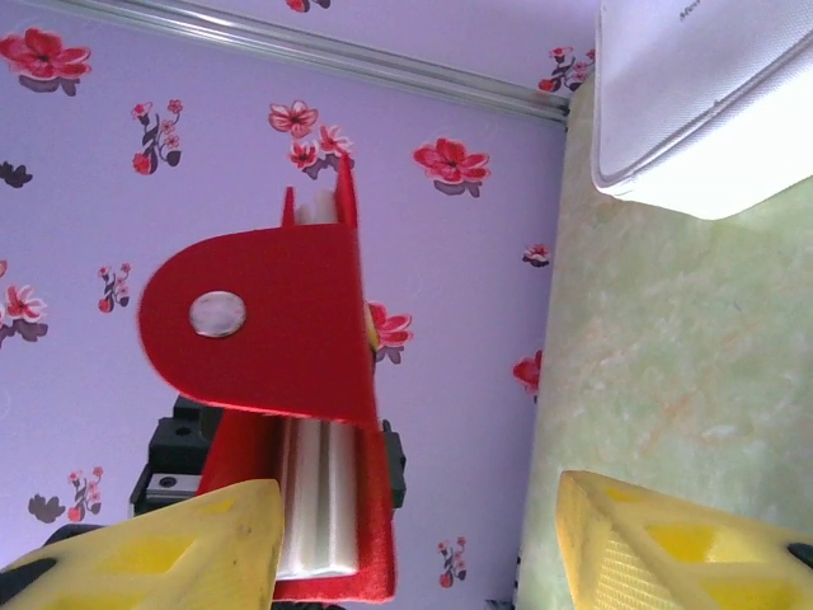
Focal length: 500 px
A person stands in front of the camera, facing it. Which of their hands, right or left, is farther from the metal snap?
Answer:
left
If a printed copy of the photo were rotated by 180 degrees twice, where would the metal snap be, right or left?
Answer:
left
If the white case seen at (712, 102) were knocked straight sideways toward the farther of the photo's left and right edges, which edge would it head for, right or left?
Answer:
left
